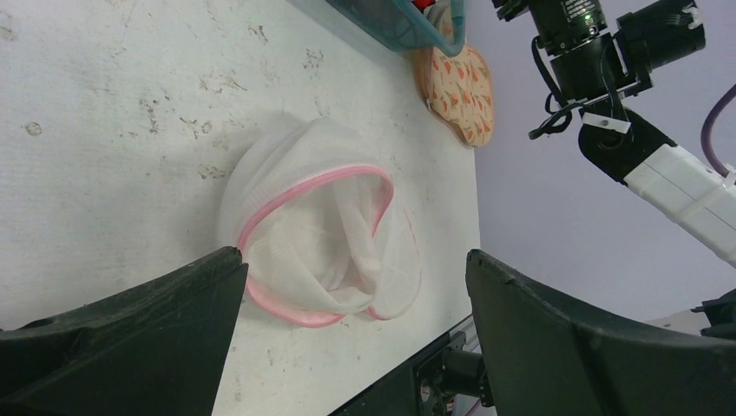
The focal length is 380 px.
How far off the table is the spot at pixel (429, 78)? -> about 0.9 in
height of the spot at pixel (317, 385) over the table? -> about 0.0 in
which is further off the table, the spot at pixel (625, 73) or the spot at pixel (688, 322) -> the spot at pixel (688, 322)
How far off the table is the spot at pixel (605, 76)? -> about 9.6 in
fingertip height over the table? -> about 6.0 in
